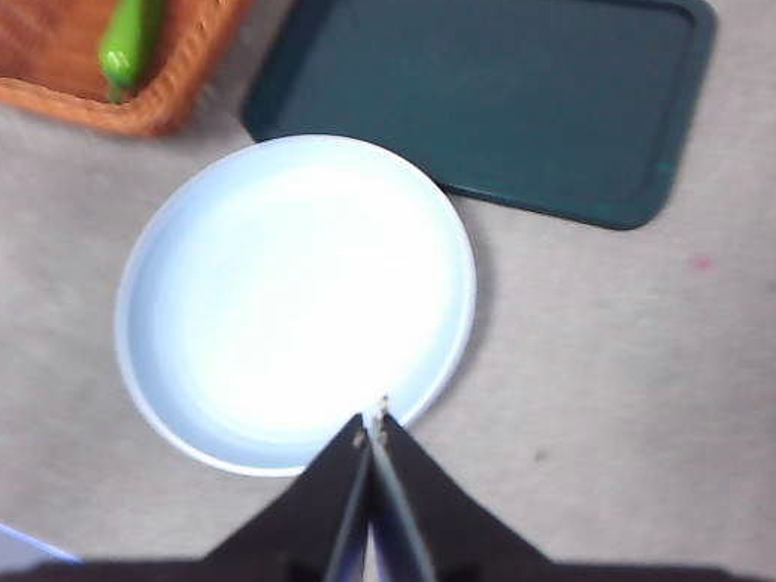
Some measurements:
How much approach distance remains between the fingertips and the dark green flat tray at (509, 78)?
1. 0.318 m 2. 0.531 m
1
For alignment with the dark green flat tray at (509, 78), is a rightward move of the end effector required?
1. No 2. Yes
2
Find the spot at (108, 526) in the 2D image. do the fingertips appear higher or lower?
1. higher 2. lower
1
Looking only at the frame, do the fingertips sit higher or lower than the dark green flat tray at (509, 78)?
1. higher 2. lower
2
